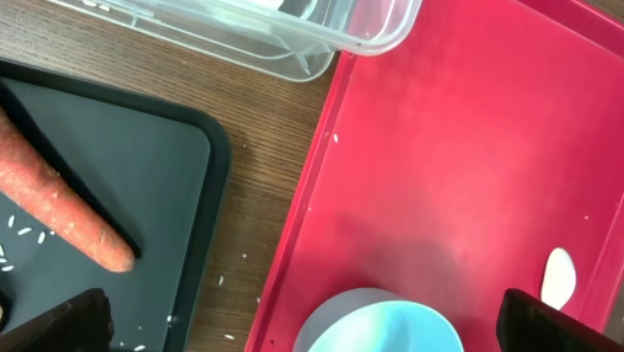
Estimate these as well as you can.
How far ahead of the fingertips is the black tray at column 159, row 193, measured along the gripper's pointing direction? [centimetres] No need to be exact. Write numbers in words.
=> fourteen centimetres
Relative to the hand, does the black tray at column 159, row 193 fall on the left or right?
=> left
